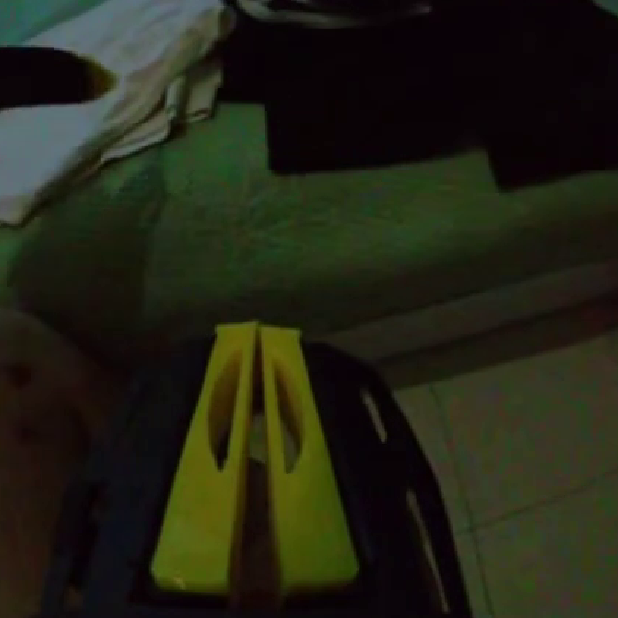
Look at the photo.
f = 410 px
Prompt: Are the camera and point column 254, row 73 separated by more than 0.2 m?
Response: Yes

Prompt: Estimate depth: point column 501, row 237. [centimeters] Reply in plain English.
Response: Seen from the camera, point column 501, row 237 lies at a depth of 27.9 cm.

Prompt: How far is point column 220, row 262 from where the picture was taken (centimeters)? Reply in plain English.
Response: Point column 220, row 262 is at a depth of 26.9 cm.

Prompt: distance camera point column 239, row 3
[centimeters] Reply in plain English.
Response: From the viewpoint of this photo, point column 239, row 3 is 28.0 cm away.

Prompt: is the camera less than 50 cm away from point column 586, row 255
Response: Yes

